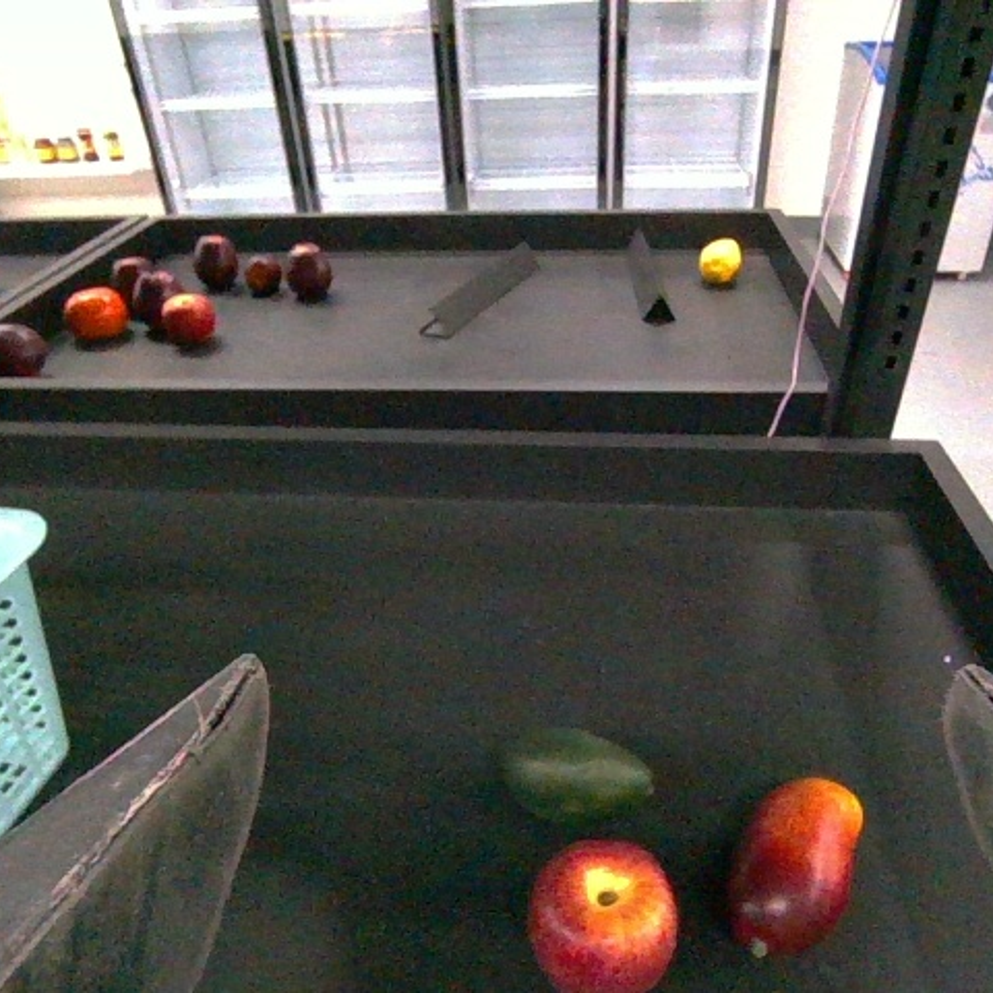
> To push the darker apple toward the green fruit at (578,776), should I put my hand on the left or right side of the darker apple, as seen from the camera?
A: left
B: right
B
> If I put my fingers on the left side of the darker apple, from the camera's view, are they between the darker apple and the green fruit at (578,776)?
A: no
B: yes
B
